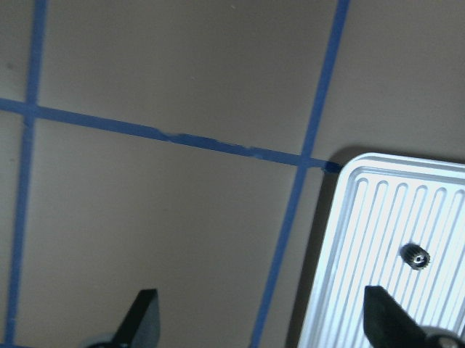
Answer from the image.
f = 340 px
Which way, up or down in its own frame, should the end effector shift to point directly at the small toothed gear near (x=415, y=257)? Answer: Move the gripper down.
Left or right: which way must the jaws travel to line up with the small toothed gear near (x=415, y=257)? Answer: My answer: right.
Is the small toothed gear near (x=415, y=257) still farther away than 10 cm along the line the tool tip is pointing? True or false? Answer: true
